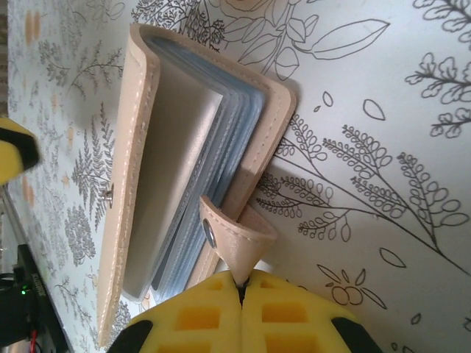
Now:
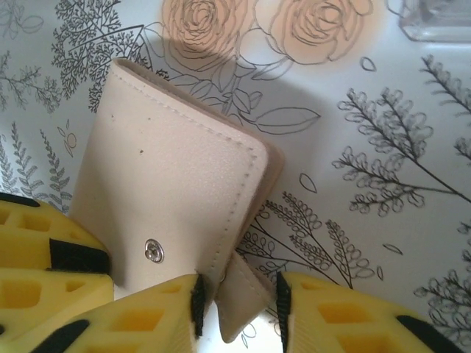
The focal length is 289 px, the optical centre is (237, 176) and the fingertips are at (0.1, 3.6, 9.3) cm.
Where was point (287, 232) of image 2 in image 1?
[348, 173]
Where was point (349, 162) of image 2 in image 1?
[429, 73]
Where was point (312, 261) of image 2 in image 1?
[380, 208]
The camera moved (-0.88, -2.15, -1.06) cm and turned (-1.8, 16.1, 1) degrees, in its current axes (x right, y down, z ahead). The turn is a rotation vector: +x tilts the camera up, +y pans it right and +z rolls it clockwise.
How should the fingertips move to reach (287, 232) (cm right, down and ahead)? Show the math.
Match in image 1: (348, 173)
Lens distortion: small
Corrected for the turn = (348, 173) rotated by (1.8, -16.1, -1) degrees = (262, 163)
Disparity in y = 163 − 232 = -69 px
Pixels from centre = 163 − 176 = -13 px
Depth = (focal length × move down − pixels from centre × move ahead) ÷ disparity = (289 × (-2.15) − (-13) × (-1.06)) ÷ (-69) = (-621.35 − 13.78) ÷ (-69) = -635.13 ÷ (-69) = 9.2 cm
Right of the camera = (x − centre x) × depth ÷ focal length = (287 − 237) × 9.2 ÷ 289 = 1.6 cm
Down from the camera = (y − centre y) × depth ÷ focal length = (232 − 176) × 9.2 ÷ 289 = 1.8 cm
From the fingertips = (right, down, depth) − fingertips = (1.6, 1.8, 9.2) − (0.1, 3.6, 9.3) = (1.5, -1.8, -0.1) cm
Between the fingers? maybe
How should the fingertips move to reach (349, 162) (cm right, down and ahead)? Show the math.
Match in image 1: (429, 73)
Lens distortion: small
Corrected for the turn = (429, 73) rotated by (1.8, -16.1, -1) degrees = (328, 74)
Disparity in y = 74 − 162 = -88 px
Pixels from centre = 74 − 176 = -102 px
Depth = (focal length × move down − pixels from centre × move ahead) ÷ disparity = (289 × (-2.15) − (-102) × (-1.06)) ÷ (-88) = (-621.35 − 108.12) ÷ (-88) = -729.47 ÷ (-88) = 8.3 cm
Right of the camera = (x − centre x) × depth ÷ focal length = (349 − 237) × 8.3 ÷ 289 = 3.2 cm
Down from the camera = (y − centre y) × depth ÷ focal length = (162 − 176) × 8.3 ÷ 289 = -0.4 cm
From the fingertips = (right, down, depth) − fingertips = (3.2, -0.4, 8.3) − (0.1, 3.6, 9.3) = (3.1, -4.0, -1.0) cm
Between the fingers? no
